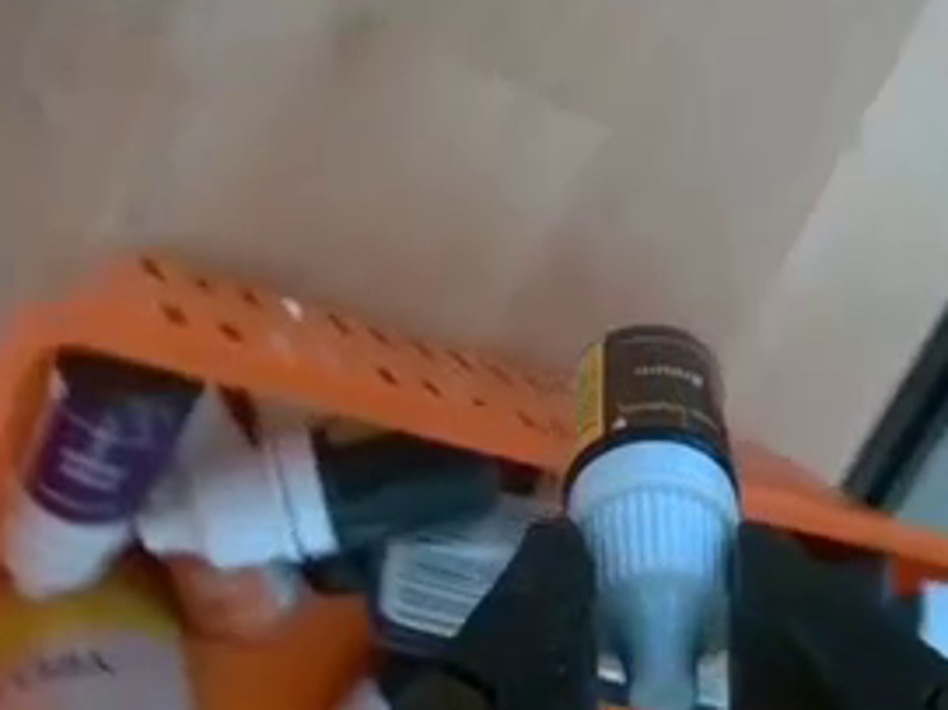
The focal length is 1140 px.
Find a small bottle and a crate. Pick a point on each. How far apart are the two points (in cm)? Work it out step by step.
Small bottle: at (96, 466), depth ≈ 13.0 cm
Crate: at (166, 316), depth ≈ 12.7 cm
Difference in the image plane ≈ 1.9 cm
Depth difference = 13.0 - 12.7 = 0.3 cm
Straight-line distance = √(difference in the image plane² + depth difference²) = √(1.9² + 0.3²) = 1.9 cm
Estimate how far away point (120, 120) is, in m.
0.157
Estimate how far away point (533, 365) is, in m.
0.200
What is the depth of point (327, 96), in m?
0.166
